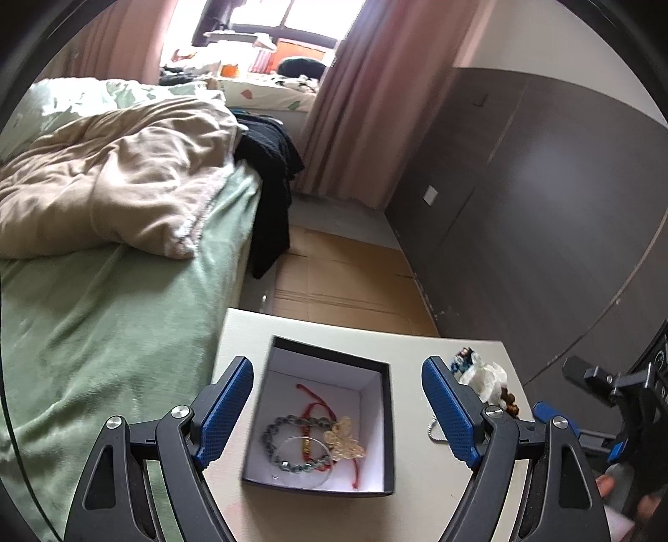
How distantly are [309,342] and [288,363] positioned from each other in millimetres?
60

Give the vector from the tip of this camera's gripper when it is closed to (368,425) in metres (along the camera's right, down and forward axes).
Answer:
(0.029, 0.085, 0.075)

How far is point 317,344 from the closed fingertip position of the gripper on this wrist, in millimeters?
152

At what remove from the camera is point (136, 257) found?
0.258 meters

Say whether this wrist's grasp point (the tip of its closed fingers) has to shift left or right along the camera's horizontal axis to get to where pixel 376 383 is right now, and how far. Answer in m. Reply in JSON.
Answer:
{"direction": "right", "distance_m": 0.036}

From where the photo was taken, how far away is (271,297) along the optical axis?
2.938ft

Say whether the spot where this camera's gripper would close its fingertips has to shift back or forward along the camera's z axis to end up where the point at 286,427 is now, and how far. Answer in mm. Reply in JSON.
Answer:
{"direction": "forward", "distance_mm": 67}

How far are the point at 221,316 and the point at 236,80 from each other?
1.531m

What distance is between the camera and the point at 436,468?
0.206 meters

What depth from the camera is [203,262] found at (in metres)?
0.310

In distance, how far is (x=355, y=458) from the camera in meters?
0.193

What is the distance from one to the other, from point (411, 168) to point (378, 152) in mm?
245

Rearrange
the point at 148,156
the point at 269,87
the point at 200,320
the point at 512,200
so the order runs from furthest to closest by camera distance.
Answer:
1. the point at 269,87
2. the point at 512,200
3. the point at 148,156
4. the point at 200,320

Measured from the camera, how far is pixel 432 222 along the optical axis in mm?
1201

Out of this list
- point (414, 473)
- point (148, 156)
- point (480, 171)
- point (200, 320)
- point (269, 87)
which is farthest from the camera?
point (269, 87)

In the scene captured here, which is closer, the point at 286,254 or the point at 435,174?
the point at 286,254

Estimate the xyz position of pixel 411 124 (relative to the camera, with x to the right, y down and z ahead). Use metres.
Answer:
(0.429, -0.950, 1.206)

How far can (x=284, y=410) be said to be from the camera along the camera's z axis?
0.210 m

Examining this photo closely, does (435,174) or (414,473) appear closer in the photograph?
(414,473)

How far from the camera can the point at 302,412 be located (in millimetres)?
214

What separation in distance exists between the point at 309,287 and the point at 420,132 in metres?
1.156

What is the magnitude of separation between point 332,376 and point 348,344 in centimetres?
6.7

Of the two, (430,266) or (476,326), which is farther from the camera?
(430,266)

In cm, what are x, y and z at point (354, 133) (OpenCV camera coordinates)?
(10.6, -89.7, 127.0)

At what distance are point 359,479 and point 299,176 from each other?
4.950 feet

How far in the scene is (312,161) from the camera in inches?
52.43

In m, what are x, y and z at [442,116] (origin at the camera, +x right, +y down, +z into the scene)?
(0.615, -1.002, 1.140)
